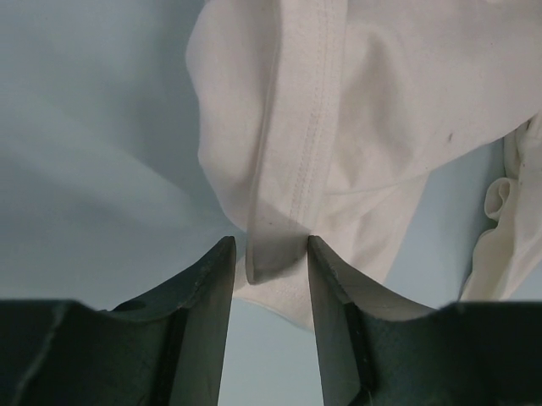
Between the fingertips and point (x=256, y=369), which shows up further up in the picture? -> The fingertips.
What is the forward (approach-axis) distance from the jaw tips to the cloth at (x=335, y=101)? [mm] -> 22 millimetres.
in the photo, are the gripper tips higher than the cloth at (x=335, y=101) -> No.
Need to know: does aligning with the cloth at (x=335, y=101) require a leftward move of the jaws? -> No.
